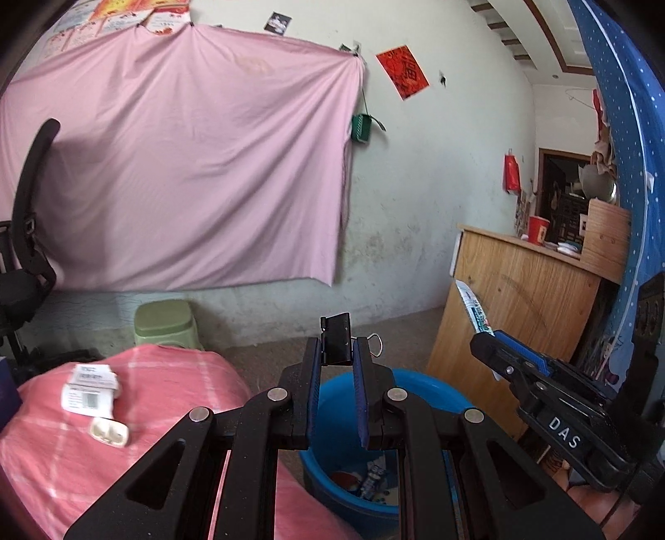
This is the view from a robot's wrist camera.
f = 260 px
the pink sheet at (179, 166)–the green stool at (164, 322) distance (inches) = 21.4
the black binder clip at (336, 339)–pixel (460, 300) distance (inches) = 23.0
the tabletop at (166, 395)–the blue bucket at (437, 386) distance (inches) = 15.3
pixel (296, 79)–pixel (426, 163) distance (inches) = 34.7
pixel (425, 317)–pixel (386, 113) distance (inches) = 50.7
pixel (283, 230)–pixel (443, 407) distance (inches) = 34.2
